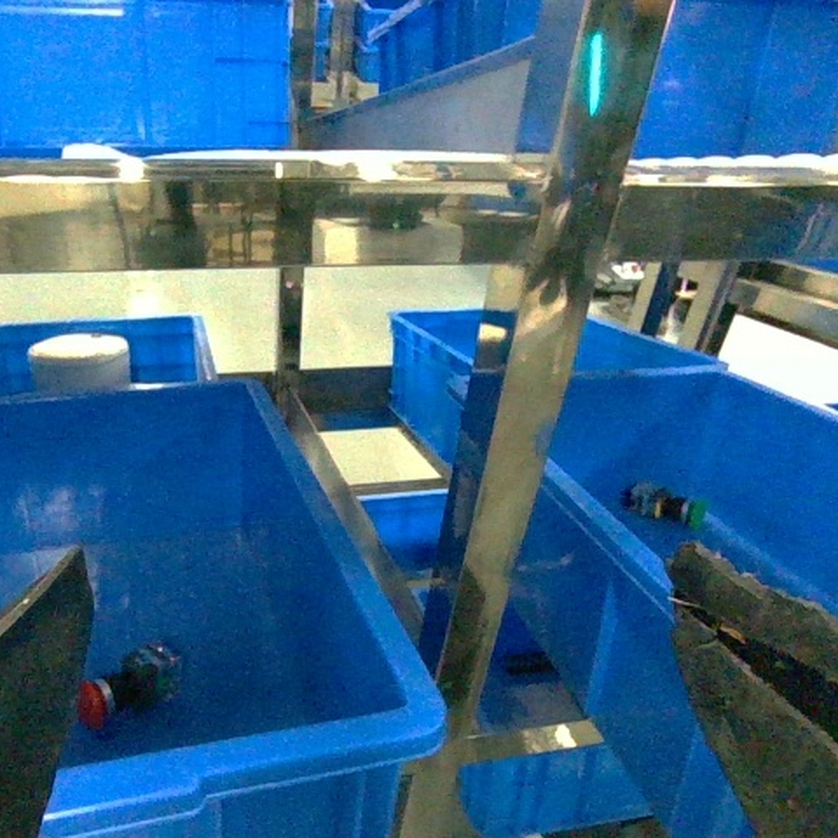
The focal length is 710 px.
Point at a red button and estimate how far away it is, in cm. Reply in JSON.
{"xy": [126, 683], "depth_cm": 54.6}
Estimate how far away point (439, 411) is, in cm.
101.7
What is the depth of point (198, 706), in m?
0.546
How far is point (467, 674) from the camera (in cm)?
48.8
